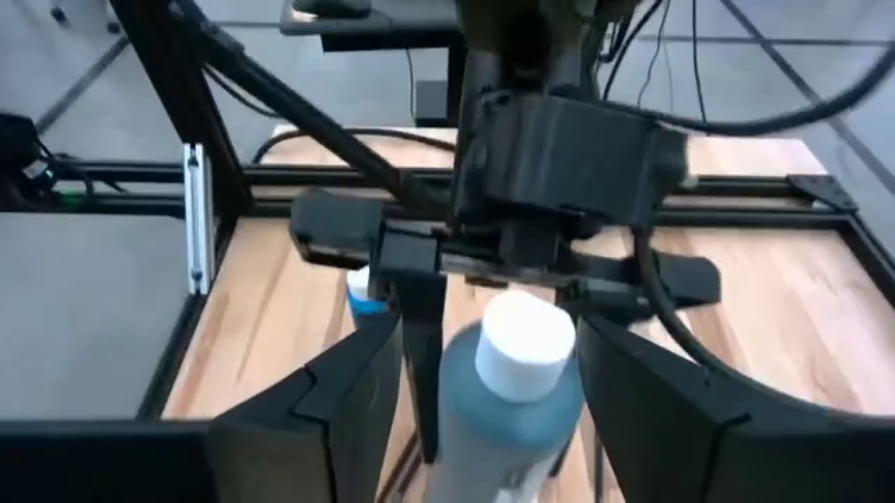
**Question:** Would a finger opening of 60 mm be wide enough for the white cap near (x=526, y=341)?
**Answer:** Yes

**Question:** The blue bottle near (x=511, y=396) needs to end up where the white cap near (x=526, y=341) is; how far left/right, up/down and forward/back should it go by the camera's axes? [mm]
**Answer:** 4 mm to the right, then 17 mm up, then 6 mm back

